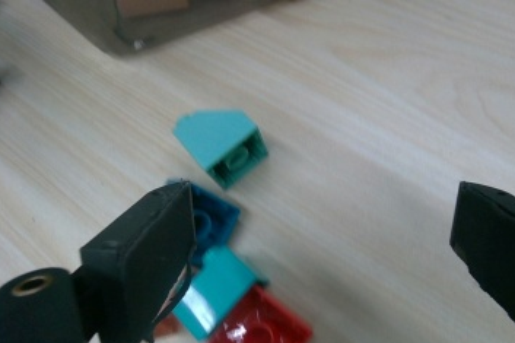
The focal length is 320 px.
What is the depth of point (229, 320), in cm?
13.2
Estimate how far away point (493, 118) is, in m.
0.172
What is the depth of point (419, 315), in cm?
14.1
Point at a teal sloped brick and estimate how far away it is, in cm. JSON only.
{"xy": [222, 146], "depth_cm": 14.6}
